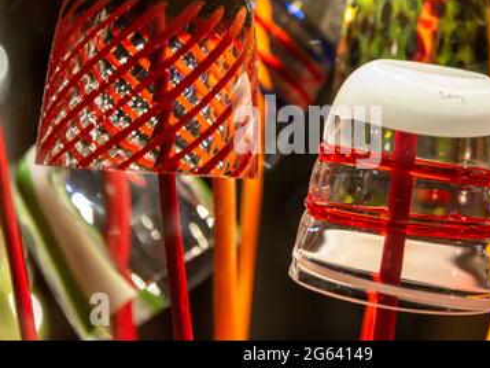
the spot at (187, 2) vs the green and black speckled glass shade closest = the spot at (187, 2)
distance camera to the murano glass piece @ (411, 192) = 23.1 inches
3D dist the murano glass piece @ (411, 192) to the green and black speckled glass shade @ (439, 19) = 4.5 inches
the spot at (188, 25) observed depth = 22.8 inches
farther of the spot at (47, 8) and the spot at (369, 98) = the spot at (47, 8)
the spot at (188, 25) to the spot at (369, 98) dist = 3.0 inches
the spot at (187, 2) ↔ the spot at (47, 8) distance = 6.9 inches
